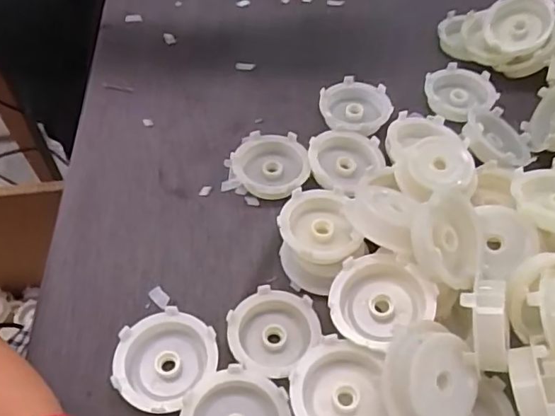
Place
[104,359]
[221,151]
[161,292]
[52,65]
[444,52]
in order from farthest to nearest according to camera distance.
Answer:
[52,65] > [444,52] > [221,151] > [161,292] > [104,359]

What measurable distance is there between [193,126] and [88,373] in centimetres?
20.5

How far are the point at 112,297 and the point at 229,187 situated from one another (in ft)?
0.375

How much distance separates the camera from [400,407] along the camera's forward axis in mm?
259

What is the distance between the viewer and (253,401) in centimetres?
28.4

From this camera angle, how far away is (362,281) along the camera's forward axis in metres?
0.310

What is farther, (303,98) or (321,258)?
(303,98)

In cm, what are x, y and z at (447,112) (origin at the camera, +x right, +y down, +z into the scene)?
(13.9, -7.8, 43.5)

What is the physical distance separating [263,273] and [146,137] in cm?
15.9

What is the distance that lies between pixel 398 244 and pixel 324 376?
8.3 centimetres

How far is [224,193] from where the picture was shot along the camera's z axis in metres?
0.389

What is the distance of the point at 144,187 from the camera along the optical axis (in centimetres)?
38.9

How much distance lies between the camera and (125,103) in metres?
0.452

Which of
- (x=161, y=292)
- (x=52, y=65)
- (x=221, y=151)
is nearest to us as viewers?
(x=161, y=292)

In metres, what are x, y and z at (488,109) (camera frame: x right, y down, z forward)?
(0.170, -0.079, 0.430)

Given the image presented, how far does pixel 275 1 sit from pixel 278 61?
0.278 feet

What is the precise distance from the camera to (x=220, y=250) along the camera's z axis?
1.178 feet

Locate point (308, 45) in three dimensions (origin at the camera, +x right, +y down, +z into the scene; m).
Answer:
(0.029, -0.155, 0.509)

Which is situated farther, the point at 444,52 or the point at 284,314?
the point at 444,52

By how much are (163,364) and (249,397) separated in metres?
0.055

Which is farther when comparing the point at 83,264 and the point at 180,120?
the point at 180,120

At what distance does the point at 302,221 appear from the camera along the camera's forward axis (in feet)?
1.102

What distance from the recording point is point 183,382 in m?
0.299
